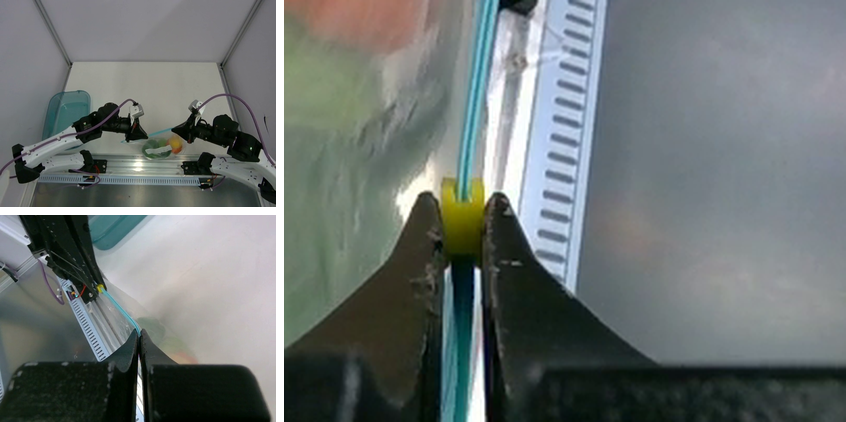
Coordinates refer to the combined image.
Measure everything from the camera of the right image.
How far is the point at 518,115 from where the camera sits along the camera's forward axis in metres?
0.457

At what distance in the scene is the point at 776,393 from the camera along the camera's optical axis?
0.036 meters

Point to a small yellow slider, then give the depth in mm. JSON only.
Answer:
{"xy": [460, 220], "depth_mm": 131}

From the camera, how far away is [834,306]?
0.543 metres

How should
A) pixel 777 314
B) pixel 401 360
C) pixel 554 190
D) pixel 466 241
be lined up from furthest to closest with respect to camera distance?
pixel 777 314
pixel 554 190
pixel 466 241
pixel 401 360

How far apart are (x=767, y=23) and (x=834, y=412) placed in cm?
56.7

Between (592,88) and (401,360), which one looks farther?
(592,88)

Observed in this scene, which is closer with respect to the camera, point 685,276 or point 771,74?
point 685,276

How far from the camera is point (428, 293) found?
9.8 centimetres

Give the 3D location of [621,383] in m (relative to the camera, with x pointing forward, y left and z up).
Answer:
(0.036, -0.002, -0.007)

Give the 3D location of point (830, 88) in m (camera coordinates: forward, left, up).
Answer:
(0.587, -0.184, 0.087)

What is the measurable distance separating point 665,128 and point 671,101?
0.020 metres

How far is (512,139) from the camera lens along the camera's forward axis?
45.3 cm

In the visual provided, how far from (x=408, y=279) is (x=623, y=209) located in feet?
1.249

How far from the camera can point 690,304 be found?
0.488 metres

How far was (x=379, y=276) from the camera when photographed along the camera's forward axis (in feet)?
0.338

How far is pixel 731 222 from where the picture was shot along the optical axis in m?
0.516

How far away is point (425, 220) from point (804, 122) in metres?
0.478
